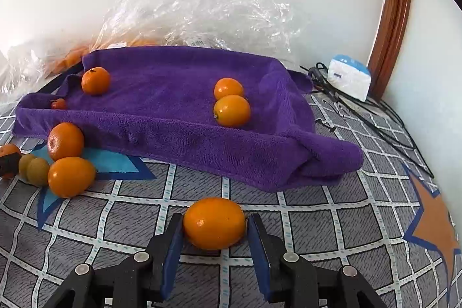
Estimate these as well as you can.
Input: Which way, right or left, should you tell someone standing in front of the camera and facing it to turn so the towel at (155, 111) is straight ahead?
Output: right
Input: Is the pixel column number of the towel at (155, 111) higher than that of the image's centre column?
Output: no
